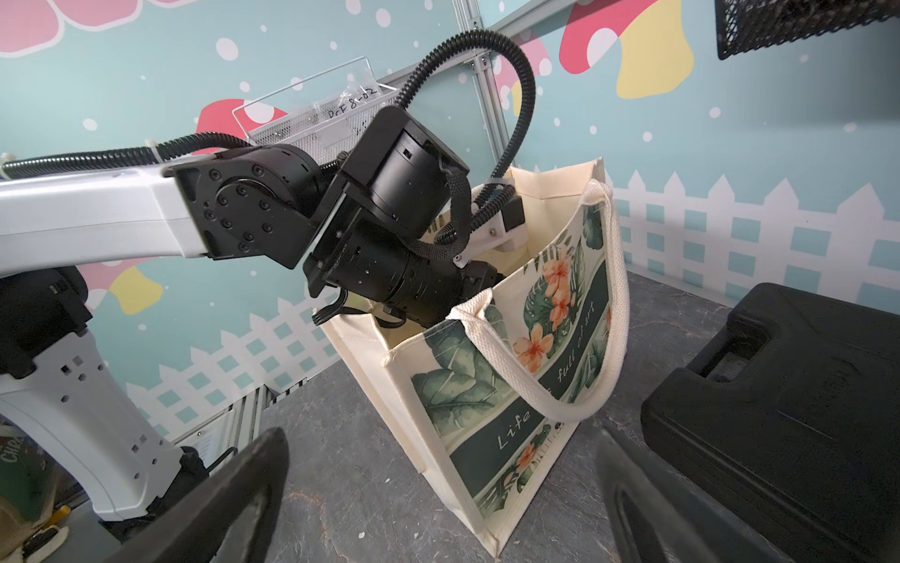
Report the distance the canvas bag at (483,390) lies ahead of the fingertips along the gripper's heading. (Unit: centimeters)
12.3 centimeters
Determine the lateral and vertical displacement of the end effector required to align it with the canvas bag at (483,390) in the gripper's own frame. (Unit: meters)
right 0.031 meters / down 0.102 meters
